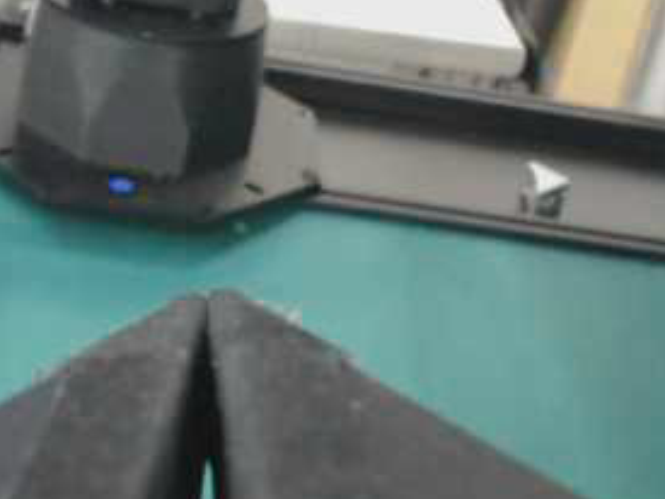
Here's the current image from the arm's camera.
What's the camera depth reading for the surface at [429, 345]?
1) 1.552 m
2) 0.724 m
2
Would you say the surface at [521, 320] or the surface at [1, 383] is farther from the camera?
1) the surface at [1, 383]
2) the surface at [521, 320]
2
Can you estimate how far the surface at [429, 345] is from the surface at [593, 429]?
1) 0.176 m
2) 0.083 m
2
What's the depth of the surface at [143, 347] in this frame?
1) 0.062 m
2) 0.092 m
3) 0.135 m
3
